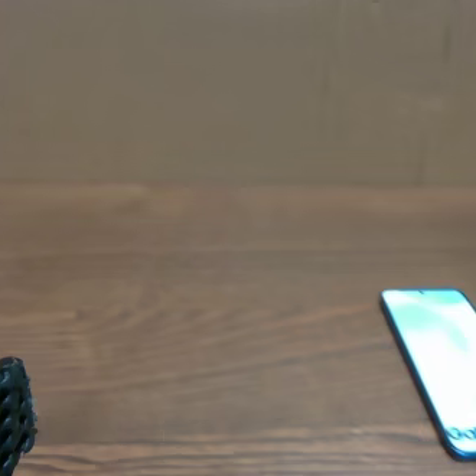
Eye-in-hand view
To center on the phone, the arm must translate right.
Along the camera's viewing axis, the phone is 13.2 in out.
